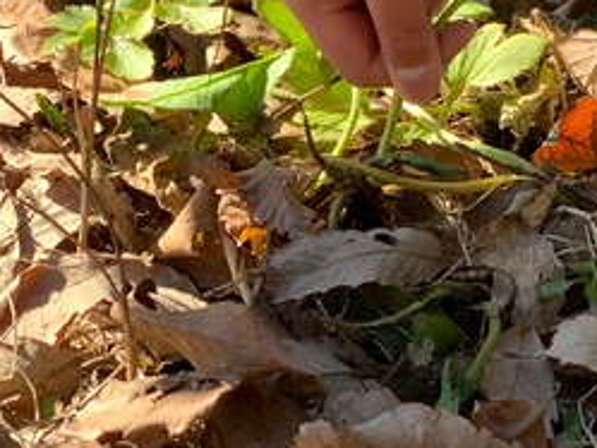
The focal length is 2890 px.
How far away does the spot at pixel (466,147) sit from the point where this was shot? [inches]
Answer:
About 39.7 inches.
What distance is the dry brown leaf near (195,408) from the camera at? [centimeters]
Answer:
About 87.8 centimeters.
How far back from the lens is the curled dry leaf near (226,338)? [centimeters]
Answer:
About 90.7 centimeters.
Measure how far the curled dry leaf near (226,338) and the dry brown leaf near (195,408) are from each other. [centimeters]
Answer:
About 3.4 centimeters.
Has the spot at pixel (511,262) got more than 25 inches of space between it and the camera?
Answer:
Yes.
